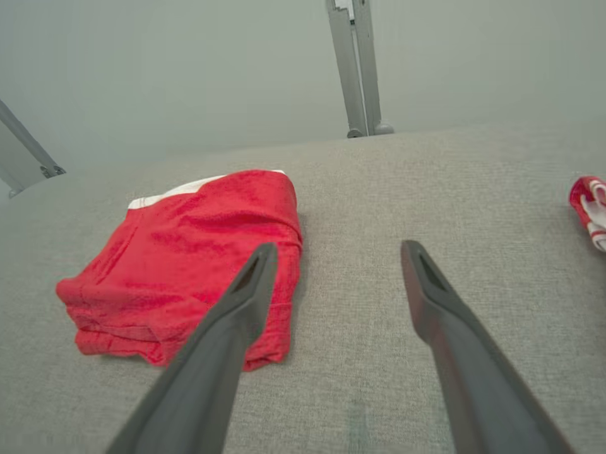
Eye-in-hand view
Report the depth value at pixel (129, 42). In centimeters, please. around 69.4 centimeters
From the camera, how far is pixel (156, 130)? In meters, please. around 0.854 meters
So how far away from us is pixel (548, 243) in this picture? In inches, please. around 8.5 inches
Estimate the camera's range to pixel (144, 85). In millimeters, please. around 762 millimeters
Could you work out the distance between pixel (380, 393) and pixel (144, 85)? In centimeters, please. around 84.3 centimeters
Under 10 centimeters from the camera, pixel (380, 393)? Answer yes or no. no
